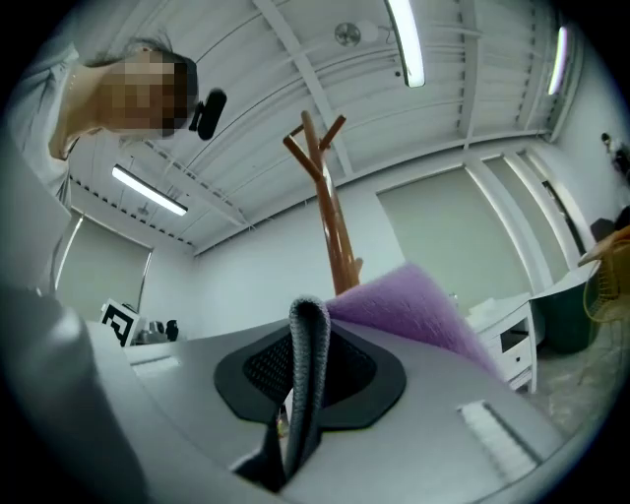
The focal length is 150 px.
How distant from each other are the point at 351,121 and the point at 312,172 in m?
1.692

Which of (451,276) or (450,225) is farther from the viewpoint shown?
(450,225)

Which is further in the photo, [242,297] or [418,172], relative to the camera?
[242,297]

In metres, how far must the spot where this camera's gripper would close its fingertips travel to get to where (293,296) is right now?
1.696

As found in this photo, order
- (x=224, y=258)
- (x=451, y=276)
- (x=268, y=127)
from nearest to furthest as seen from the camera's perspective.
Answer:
(x=451, y=276) < (x=268, y=127) < (x=224, y=258)

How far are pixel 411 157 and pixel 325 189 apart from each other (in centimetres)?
208.7

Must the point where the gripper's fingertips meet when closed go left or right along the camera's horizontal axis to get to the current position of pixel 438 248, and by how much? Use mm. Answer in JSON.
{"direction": "right", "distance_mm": 1248}

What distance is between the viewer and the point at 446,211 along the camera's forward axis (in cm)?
135.5

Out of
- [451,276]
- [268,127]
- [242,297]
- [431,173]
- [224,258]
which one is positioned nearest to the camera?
[451,276]

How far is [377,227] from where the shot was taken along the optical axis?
62.91 inches

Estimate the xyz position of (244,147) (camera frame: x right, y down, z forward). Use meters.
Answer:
(-0.815, -1.140, 1.408)

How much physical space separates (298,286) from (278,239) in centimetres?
78.8

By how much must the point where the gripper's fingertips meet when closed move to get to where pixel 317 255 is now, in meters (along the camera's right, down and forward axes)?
(0.019, 0.043, 1.668)

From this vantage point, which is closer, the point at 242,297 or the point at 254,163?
the point at 254,163

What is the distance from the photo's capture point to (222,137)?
1.239m

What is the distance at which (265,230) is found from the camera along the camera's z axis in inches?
90.90

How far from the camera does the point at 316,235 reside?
74.06 inches

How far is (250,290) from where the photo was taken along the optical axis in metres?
1.999

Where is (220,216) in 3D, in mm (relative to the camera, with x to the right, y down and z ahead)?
(-1652, -538, 2268)

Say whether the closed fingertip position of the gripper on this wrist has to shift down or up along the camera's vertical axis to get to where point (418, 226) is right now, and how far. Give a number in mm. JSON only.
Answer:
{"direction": "up", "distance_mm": 276}

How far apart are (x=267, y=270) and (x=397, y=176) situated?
2.173 m

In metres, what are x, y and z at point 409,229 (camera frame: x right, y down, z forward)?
(1.014, -0.191, 1.456)

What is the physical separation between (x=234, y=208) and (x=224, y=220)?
0.357 metres

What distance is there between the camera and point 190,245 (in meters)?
2.827

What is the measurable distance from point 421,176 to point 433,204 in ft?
1.406

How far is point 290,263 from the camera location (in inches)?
74.16

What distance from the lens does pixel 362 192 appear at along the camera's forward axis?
1848 millimetres
